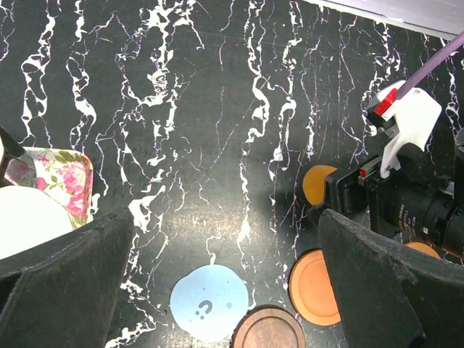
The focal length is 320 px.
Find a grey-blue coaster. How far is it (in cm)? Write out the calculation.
Pixel: (208, 300)
Endpoints: (185, 331), (232, 270)
Apparent size = sqrt((232 - 185)^2 + (331 - 270)^2) = 77 px
True size ≈ 8.4 cm
Distance from the camera = focal length * true size / apparent size = 320 * 8.4 / 77 = 34.9 cm
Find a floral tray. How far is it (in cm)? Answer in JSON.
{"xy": [67, 177], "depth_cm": 34.6}
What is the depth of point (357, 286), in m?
0.106
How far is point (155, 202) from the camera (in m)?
0.367
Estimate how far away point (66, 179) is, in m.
0.346
